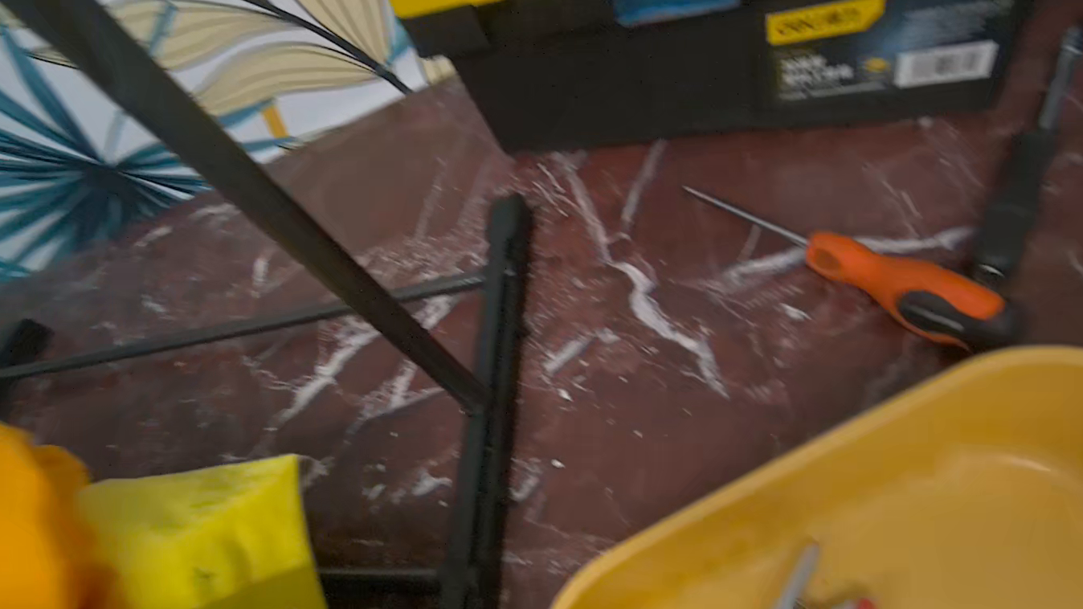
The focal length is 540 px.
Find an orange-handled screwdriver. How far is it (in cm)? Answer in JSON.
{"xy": [941, 304], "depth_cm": 24.8}
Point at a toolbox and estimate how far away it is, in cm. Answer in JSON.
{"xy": [631, 10], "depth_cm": 29.7}
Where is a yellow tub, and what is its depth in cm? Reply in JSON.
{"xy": [1069, 529], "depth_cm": 21.3}
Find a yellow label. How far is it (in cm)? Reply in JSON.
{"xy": [844, 16], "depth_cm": 28.1}
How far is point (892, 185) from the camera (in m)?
0.31
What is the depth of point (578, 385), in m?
0.33
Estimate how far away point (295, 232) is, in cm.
20.6
